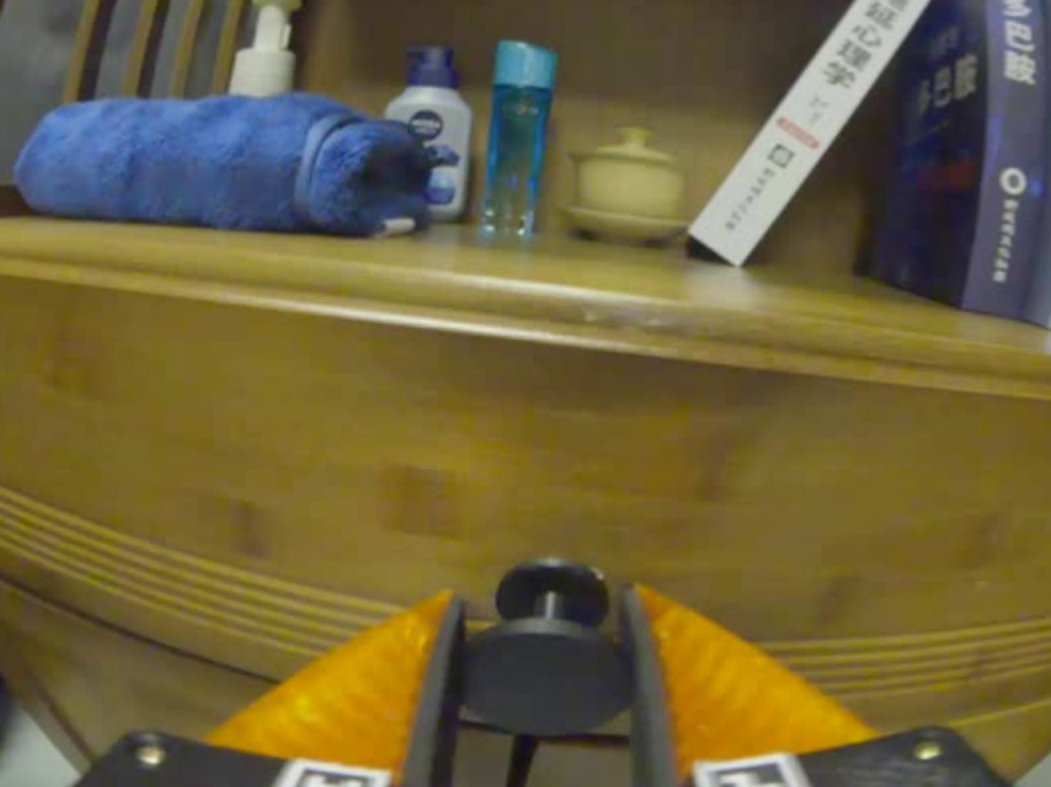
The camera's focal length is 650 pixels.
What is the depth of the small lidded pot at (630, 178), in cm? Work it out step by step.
True span ≈ 6.5 cm
Opposite edges: (574, 186), (684, 186)
Apparent span = 684 - 574 = 110 px
Distance from the camera = focal length · true span / apparent span = 650 · 6.5 / 110 = 38.4 cm
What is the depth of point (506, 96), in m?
0.373
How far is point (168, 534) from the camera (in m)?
0.157
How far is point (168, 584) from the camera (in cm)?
15.6
